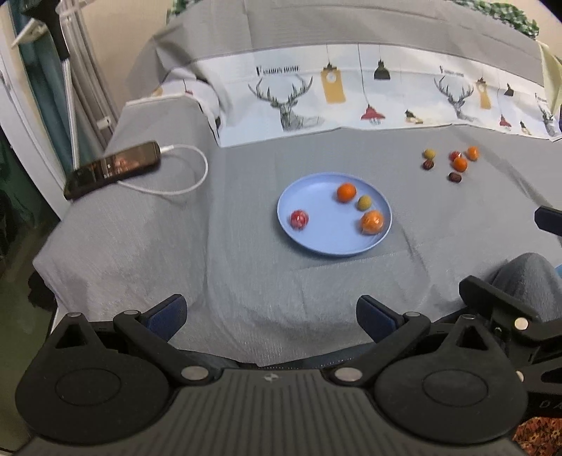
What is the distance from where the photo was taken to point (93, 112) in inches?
26.70

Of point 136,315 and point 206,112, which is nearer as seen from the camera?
point 136,315

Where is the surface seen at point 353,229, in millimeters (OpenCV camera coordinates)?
(135, -10, 428)

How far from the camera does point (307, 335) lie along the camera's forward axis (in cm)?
33.3

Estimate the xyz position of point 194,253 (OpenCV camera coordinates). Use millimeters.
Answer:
(-112, 26, 360)

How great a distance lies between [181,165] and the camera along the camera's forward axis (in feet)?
1.28

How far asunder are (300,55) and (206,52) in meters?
0.27

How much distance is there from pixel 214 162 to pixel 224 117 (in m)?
0.19

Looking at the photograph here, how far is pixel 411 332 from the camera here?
0.08 metres

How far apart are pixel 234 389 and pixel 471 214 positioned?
0.55 metres

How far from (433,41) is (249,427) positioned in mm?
1010

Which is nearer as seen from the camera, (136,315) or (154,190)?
(136,315)

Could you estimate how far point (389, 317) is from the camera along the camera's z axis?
102 millimetres

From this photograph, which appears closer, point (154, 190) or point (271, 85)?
point (154, 190)

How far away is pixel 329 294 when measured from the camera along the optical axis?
363 mm

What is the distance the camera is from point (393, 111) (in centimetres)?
67.8

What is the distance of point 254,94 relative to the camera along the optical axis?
26.52 inches
